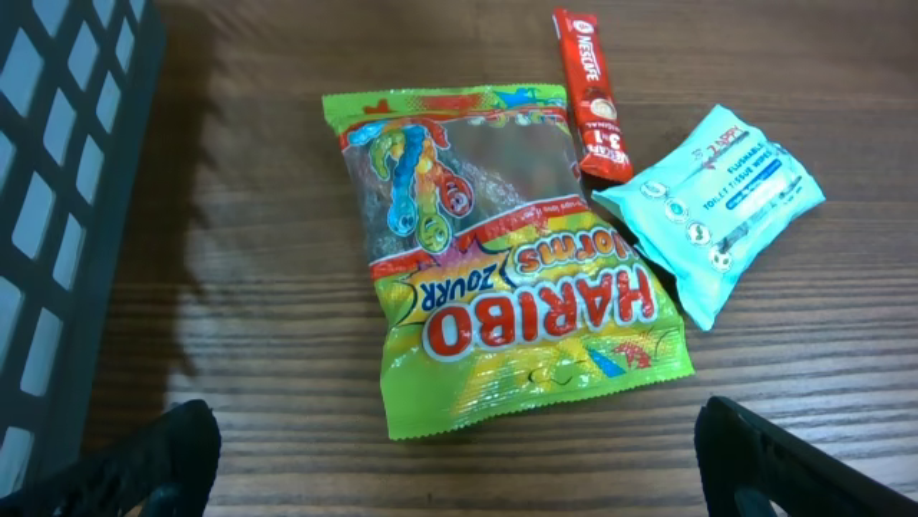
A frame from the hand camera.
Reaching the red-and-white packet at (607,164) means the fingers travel 0.08 m to the right, 0.01 m up and 0.19 m forward.
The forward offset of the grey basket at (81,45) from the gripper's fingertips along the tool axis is 0.14 m.
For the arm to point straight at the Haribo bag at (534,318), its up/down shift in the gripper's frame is 0.04 m down.
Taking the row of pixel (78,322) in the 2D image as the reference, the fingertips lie below it.
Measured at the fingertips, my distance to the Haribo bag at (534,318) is 0.11 m.
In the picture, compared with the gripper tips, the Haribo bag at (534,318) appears higher.
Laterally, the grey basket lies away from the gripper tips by 0.16 m to the left.
